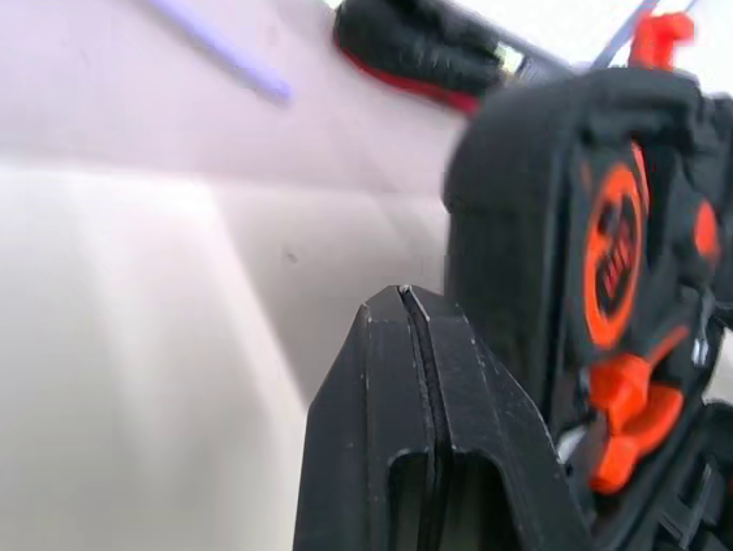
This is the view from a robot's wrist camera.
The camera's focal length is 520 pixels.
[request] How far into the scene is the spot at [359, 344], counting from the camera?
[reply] It's 0.073 m away.
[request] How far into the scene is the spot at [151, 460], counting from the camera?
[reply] It's 0.140 m away.
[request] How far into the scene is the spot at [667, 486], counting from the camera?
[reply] It's 0.193 m away.
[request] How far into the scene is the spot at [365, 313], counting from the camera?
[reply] It's 0.078 m away.
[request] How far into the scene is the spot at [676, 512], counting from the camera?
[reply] It's 0.193 m away.
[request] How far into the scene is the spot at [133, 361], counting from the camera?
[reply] It's 0.158 m away.
